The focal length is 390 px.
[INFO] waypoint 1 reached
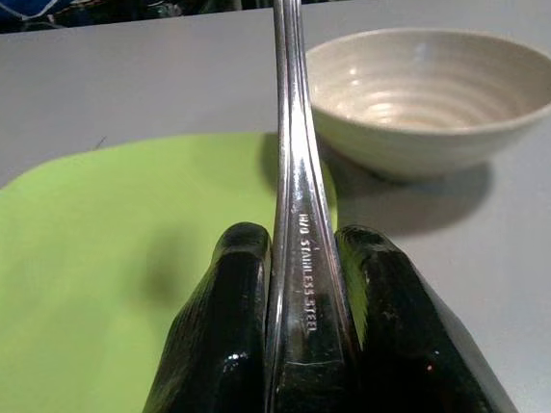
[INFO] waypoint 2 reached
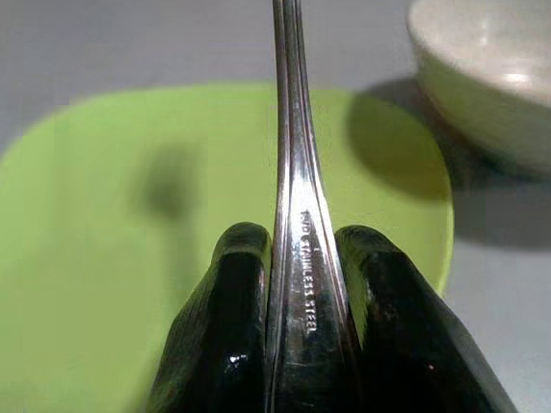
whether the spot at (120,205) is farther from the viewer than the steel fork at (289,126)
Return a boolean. True
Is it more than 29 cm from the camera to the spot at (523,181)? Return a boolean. False
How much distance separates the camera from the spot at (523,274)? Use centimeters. 14.4 cm
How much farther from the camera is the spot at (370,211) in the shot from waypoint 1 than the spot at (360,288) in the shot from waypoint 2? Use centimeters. 15.1 cm
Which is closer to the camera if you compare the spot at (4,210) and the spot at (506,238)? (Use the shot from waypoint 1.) The spot at (506,238)
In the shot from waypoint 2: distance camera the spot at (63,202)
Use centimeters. 17.4 cm
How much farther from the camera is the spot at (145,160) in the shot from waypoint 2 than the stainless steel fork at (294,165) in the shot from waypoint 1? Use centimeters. 9.3 cm
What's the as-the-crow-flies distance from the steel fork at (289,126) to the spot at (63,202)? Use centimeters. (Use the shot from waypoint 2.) 12.6 cm
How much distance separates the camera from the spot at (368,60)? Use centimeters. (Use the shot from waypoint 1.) 29.2 cm
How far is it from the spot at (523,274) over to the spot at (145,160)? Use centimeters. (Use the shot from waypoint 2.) 17.1 cm
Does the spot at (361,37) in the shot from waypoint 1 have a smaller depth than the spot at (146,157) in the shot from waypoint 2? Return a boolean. False
